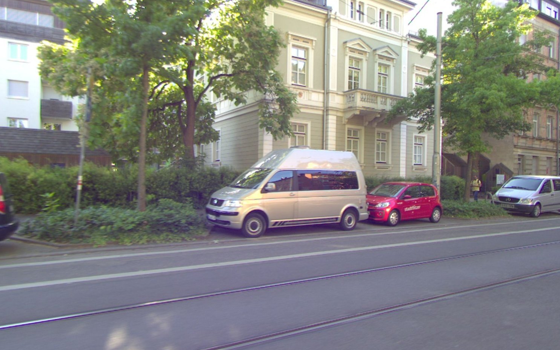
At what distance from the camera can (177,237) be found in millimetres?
8940

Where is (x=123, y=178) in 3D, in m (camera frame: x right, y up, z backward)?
(-5.54, -0.10, -12.91)

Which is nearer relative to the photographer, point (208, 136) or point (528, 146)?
point (208, 136)

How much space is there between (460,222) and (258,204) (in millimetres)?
7906

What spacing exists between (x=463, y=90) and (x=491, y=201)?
17.4 feet

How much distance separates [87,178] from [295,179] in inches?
285

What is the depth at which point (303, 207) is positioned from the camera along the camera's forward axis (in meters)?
10.7

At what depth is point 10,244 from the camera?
24.5ft

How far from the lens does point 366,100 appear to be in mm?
20047

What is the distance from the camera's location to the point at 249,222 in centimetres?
978

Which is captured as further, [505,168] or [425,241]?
[505,168]

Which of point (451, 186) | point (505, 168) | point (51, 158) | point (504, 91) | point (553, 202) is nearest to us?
point (51, 158)

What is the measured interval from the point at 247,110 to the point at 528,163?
26.0 metres

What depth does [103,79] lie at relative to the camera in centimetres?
1134

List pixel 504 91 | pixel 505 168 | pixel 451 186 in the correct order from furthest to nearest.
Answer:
pixel 505 168 → pixel 451 186 → pixel 504 91

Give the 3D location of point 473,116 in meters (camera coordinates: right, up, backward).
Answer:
(8.44, 2.48, -16.77)

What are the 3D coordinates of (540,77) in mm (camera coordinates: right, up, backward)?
(10584, 3793, -15711)

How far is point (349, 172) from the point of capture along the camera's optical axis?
1195 cm

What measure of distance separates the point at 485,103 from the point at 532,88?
6.25 ft

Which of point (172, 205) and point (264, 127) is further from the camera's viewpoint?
point (264, 127)

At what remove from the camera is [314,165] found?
439 inches

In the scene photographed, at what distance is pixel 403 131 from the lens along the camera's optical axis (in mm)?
23317

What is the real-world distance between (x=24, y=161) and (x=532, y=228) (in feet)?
52.2
